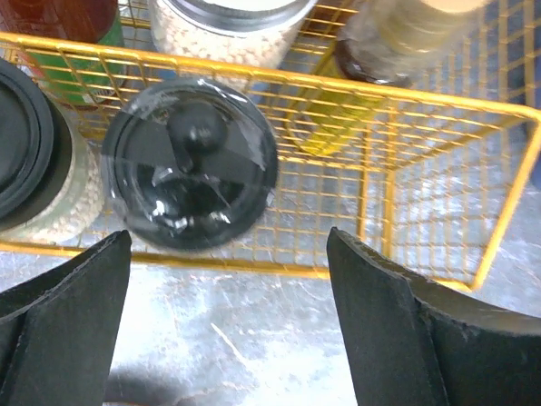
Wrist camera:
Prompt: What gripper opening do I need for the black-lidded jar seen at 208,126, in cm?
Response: 6.0 centimeters

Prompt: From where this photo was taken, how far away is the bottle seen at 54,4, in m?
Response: 0.136 meters

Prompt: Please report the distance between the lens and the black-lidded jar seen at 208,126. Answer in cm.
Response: 9.4 centimeters

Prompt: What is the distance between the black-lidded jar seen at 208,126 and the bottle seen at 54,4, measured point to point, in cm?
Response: 8.7 centimeters

